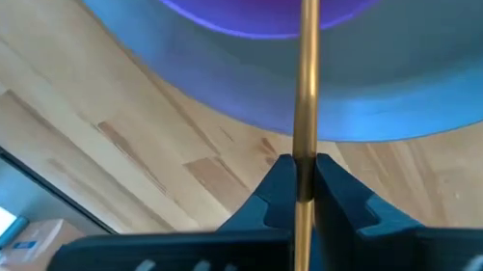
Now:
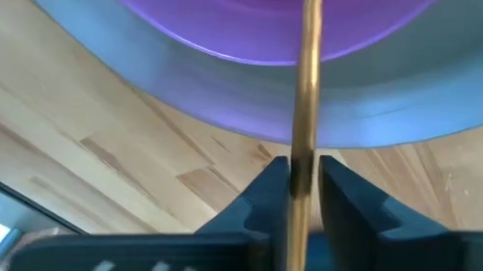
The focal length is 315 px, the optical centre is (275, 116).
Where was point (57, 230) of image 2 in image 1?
[67, 212]
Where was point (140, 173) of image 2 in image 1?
[150, 159]
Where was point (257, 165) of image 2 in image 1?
[261, 158]
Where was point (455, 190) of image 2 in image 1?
[447, 191]
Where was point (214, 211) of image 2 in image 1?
[217, 202]
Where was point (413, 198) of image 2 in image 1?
[406, 197]
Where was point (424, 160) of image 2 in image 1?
[417, 160]
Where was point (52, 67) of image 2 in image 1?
[79, 54]
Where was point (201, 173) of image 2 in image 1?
[208, 162]
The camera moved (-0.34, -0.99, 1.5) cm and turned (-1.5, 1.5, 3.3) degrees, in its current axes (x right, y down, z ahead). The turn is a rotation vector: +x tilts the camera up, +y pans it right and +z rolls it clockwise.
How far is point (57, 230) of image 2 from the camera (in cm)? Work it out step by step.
In image 1: (67, 212)
Lens distortion: small
With the camera's turn undone = (67, 212) rotated by (1.5, -1.5, -3.3) degrees = (62, 217)
Shift in y = 217 − 230 = -13 px
Pixels from centre = 217 − 116 = 101 px
Depth = (focal length × move down − pixels from centre × move ahead) ÷ shift = (315 × (-0.99) − 101 × 1.5) ÷ (-13) = (-311.85 − 151.5) ÷ (-13) = -463.35 ÷ (-13) = 35.6 cm
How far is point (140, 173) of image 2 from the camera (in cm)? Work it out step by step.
In image 1: (150, 159)
Lens distortion: small
With the camera's turn undone = (150, 159) rotated by (1.5, -1.5, -3.3) degrees = (143, 158)
Shift in y = 158 − 173 = -15 px
Pixels from centre = 158 − 116 = 42 px
Depth = (focal length × move down − pixels from centre × move ahead) ÷ shift = (315 × (-0.99) − 42 × 1.5) ÷ (-15) = (-311.85 − 63) ÷ (-15) = -374.85 ÷ (-15) = 25.0 cm
